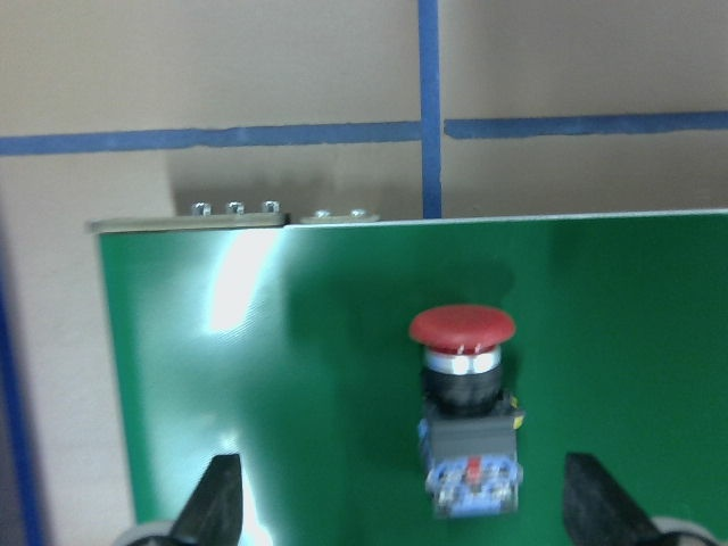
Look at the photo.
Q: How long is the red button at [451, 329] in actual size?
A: approximately 42 millimetres
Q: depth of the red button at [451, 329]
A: approximately 207 millimetres
